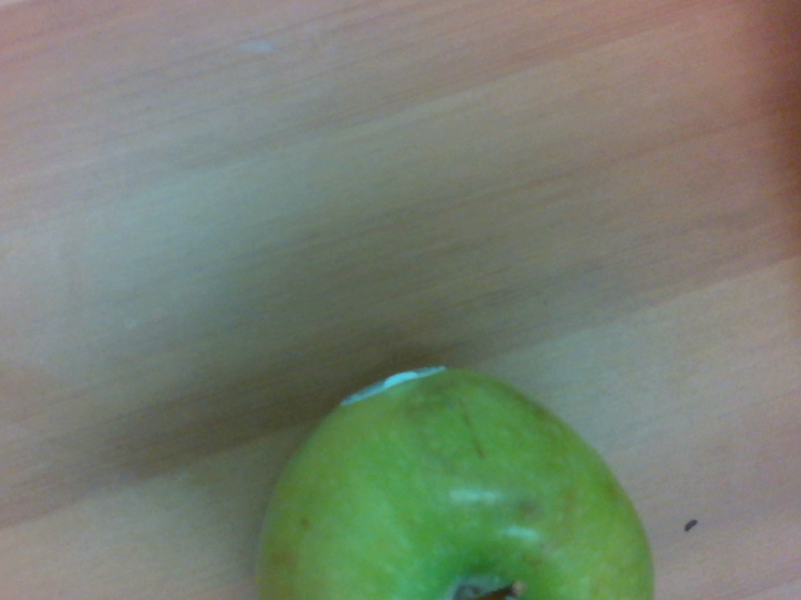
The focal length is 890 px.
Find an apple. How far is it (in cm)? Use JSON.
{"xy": [449, 531], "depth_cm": 13.1}
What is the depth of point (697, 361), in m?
0.20
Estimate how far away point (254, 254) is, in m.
0.19
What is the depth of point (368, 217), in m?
0.19
